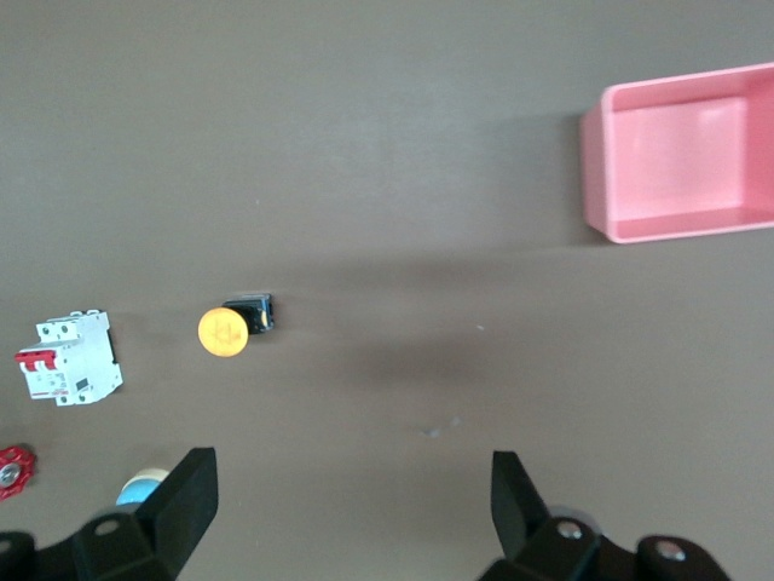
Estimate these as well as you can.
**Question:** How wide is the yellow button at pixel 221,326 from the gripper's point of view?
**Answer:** 39mm

